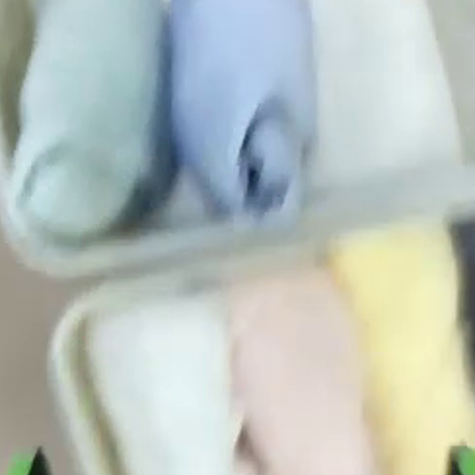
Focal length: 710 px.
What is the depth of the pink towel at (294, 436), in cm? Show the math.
Physical span ~ 6.2 cm
Edge pixels: (252, 446), (364, 422)
Span in pixels = sqrt((364 - 252)**2 + (446 - 422)**2) = 115 px
Depth = focal length * physical span / span in pixels = 710 * 6.2 / 115 = 38.3 cm
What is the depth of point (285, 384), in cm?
36.1
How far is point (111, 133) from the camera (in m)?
0.280
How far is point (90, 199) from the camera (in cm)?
28.6
